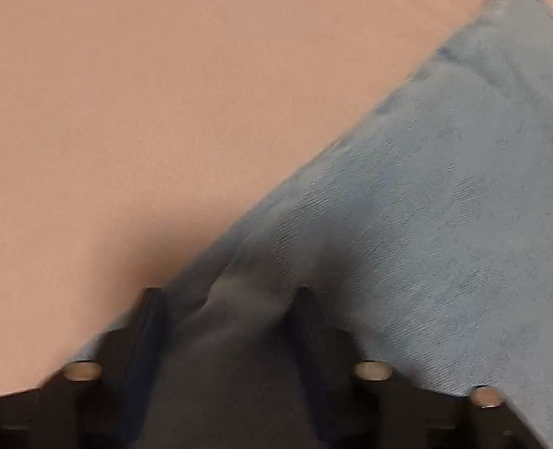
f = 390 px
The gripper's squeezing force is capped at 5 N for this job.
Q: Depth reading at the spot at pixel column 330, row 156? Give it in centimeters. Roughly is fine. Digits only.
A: 13
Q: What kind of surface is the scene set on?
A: It is a plain, smooth-looking surface in a pinkish-tan colour.
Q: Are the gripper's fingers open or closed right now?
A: They are open.
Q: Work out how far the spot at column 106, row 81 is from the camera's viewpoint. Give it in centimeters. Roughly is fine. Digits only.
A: 15
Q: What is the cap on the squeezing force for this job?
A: The squeezing force is capped at 5 N.
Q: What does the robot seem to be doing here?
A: It seems to be handling a piece of blue fabric, perhaps to grasp or fold it.
